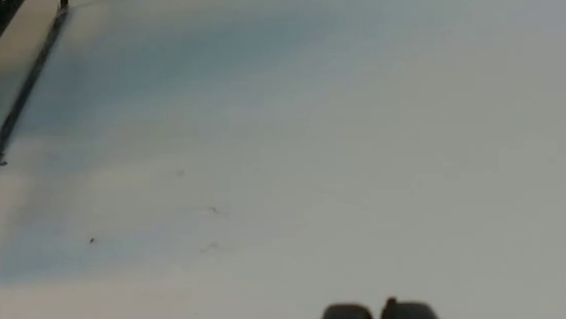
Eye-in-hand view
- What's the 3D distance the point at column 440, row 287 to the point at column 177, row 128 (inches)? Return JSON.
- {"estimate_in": 6.1}
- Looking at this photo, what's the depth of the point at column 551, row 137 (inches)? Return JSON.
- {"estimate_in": 17.3}
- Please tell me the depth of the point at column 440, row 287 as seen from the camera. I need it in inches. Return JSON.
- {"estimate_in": 14.2}
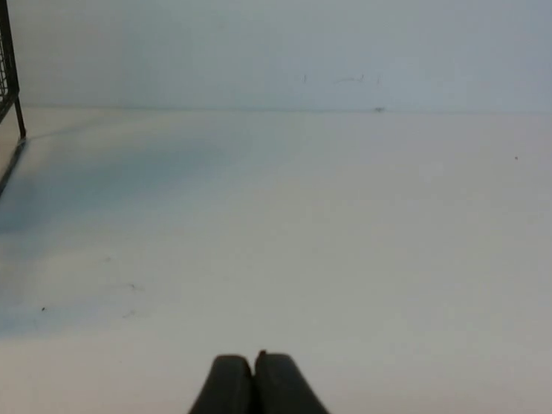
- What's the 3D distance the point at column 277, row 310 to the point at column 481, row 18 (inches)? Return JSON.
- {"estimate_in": 12.5}
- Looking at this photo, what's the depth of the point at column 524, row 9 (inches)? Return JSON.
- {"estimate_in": 21.9}
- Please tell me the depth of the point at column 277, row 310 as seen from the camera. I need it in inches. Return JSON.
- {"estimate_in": 15.0}
